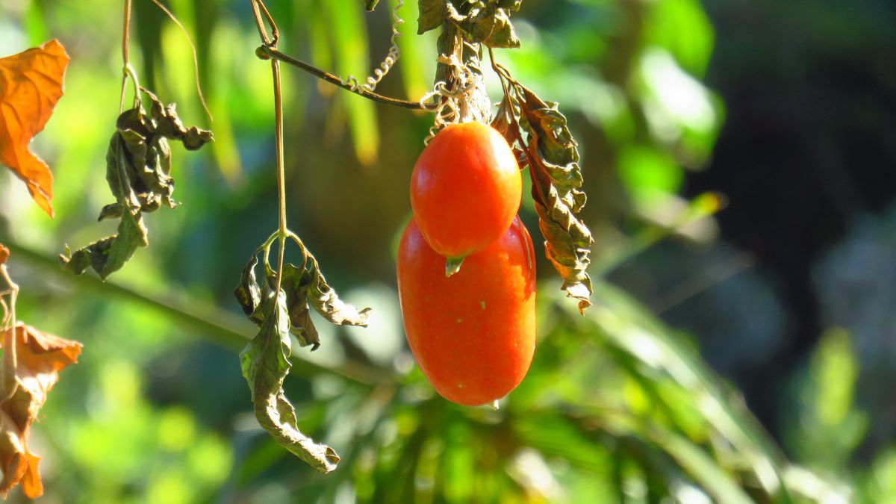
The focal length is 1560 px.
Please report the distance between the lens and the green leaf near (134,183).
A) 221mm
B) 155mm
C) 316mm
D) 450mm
D)
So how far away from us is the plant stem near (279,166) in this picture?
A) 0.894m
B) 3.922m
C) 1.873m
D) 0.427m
D)
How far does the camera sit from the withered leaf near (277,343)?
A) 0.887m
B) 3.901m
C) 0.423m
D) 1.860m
C)
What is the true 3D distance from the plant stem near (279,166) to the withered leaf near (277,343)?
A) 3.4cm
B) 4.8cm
B)
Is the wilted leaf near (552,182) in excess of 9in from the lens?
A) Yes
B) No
A)
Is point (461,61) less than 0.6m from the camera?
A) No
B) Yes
B)
